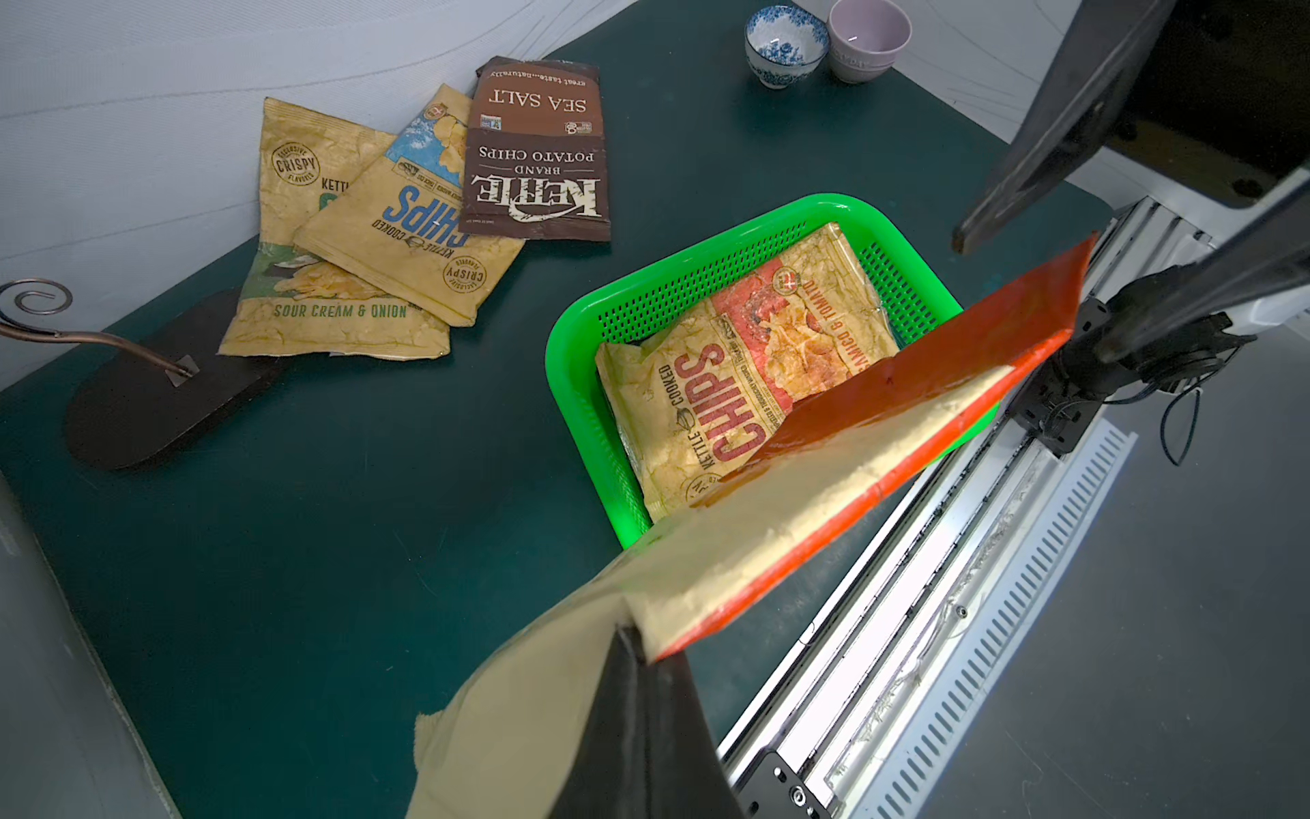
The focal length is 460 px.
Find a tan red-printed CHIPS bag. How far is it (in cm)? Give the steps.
Position in the image: (703, 390)
Edge pixels: (621, 437), (879, 299)
Span in pixels = √((879 - 621)² + (437 - 299)²) = 293 px
True span ≈ 28.7 cm
Distance from the camera = focal length · true span / span in pixels = 460 · 28.7 / 293 = 45.1 cm
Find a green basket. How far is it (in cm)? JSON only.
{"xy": [621, 314], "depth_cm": 43.4}
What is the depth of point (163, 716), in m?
0.38
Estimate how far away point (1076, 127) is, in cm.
14.0
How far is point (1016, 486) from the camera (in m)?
0.47
